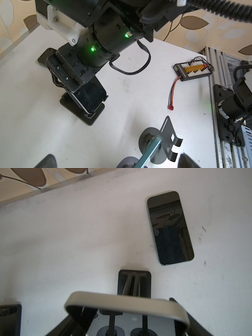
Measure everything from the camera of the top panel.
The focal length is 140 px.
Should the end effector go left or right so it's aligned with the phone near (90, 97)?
Left

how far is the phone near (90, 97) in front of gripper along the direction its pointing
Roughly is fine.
0.21 metres

